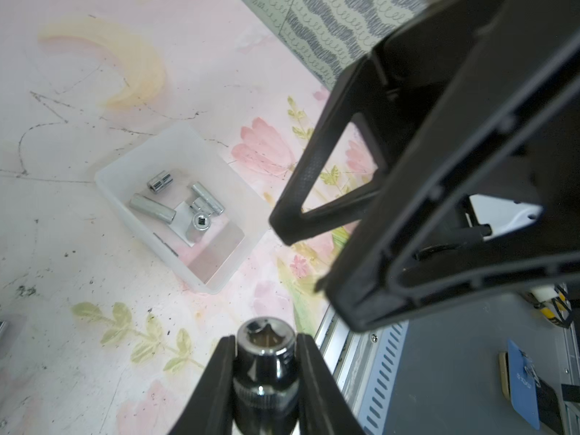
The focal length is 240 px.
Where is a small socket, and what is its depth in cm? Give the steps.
Pixel: (142, 204)
Endpoints: (131, 199), (173, 218)
Size in pixels = sqrt((173 - 131)^2 + (218 - 199)^2) = 46 px
Actual size ≈ 4.9 cm
Depth = focal length * actual size / size in pixels = 240 * 4.9 / 46 = 25.6 cm
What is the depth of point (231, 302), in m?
0.290
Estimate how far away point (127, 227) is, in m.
0.273
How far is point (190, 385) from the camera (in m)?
0.245
